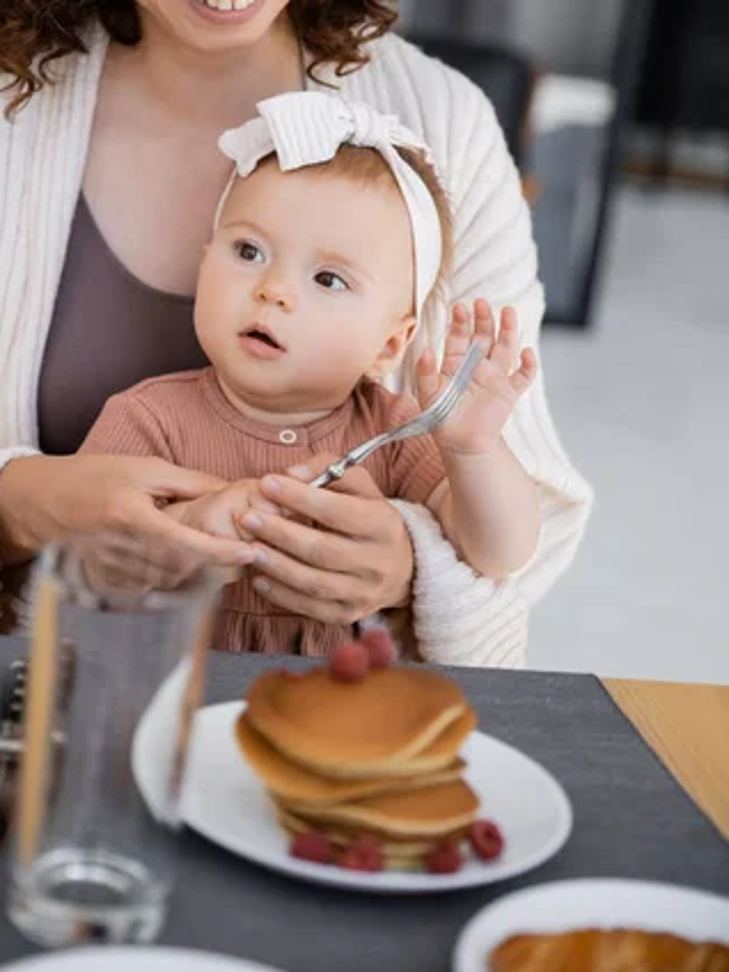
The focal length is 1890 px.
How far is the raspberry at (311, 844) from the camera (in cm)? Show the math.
Edges: (289, 846), (333, 846)
True size ≈ 2.1 cm
Apparent size = 333 − 289 = 44 px
Distance from the camera = focal length × true size / apparent size = 1890 × 2.1 / 44 = 90.2 cm
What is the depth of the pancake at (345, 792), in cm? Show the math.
Edges: (234, 735), (463, 781)
True size ≈ 11.0 cm
Apparent size = √((463 − 234)² + (781 − 735)²) = 234 px
Distance from the camera = focal length × true size / apparent size = 1890 × 11.0 / 234 = 88.8 cm
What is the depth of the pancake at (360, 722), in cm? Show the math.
Edges: (247, 722), (473, 722)
True size ≈ 10.7 cm
Apparent size = 473 − 247 = 226 px
Distance from the camera = focal length × true size / apparent size = 1890 × 10.7 / 226 = 89.5 cm
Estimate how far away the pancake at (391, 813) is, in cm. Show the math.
Edges: (303, 824), (476, 796)
True size ≈ 8.2 cm
Apparent size = √((476 − 303)² + (824 − 796)²) = 175 px
Distance from the camera = focal length × true size / apparent size = 1890 × 8.2 / 175 = 88.6 cm
